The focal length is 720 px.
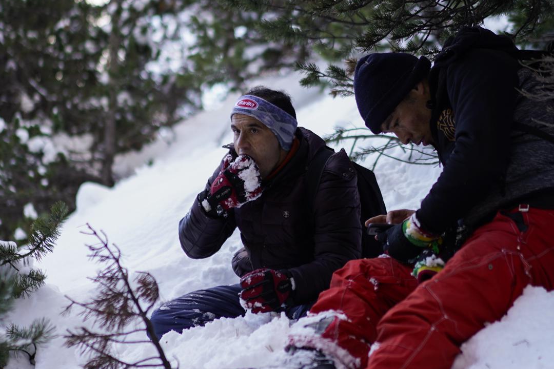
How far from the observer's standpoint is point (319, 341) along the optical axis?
2499mm

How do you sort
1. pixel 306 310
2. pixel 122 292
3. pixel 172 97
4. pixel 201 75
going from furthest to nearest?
pixel 172 97
pixel 201 75
pixel 306 310
pixel 122 292

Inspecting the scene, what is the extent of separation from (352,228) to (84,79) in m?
9.79

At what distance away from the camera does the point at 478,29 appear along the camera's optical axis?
2845mm

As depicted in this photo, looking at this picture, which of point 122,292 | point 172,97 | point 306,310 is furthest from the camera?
point 172,97

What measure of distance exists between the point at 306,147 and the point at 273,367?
1.58 meters

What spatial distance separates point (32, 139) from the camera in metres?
11.4

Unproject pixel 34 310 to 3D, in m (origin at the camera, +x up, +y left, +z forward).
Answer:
(-0.78, 1.48, 4.64)

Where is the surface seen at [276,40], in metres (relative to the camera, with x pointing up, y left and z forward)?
(0.93, 0.00, 4.63)

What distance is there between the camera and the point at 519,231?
2.48m

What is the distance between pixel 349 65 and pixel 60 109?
9.29 metres

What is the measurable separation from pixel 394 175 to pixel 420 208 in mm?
2712

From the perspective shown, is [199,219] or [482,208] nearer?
[482,208]

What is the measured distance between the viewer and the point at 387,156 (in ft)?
15.8

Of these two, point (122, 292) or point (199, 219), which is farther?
point (199, 219)

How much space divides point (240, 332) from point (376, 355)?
1294mm

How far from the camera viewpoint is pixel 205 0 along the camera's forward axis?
1252 centimetres

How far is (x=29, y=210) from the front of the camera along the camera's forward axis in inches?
409

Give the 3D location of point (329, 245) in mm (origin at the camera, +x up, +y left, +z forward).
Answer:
(-301, -260, 3534)

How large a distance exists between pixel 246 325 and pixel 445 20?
6.08 ft

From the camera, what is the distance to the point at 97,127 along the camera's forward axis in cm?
1318

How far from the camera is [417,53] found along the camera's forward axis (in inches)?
163

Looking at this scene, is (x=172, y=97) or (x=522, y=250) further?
(x=172, y=97)
